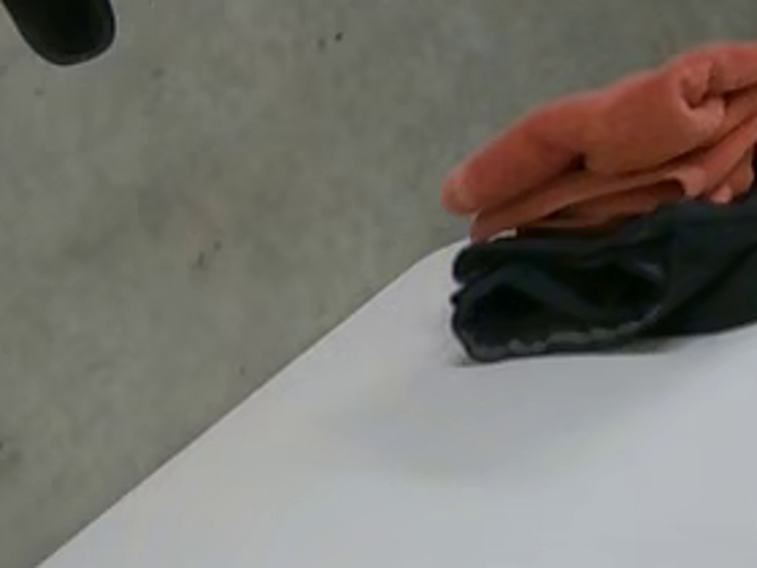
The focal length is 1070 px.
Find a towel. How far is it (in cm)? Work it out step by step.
Position in the image: (679, 131)
Endpoints: (624, 79), (668, 198)
Apparent size = sqrt((668 - 624)^2 + (198 - 79)^2) = 127 px
Actual size ≈ 6.7 cm
Distance from the camera = focal length * actual size / apparent size = 1070 * 6.7 / 127 = 56.4 cm
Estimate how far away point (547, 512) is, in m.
0.47
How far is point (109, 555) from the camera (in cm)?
63.5
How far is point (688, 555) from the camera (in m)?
0.40
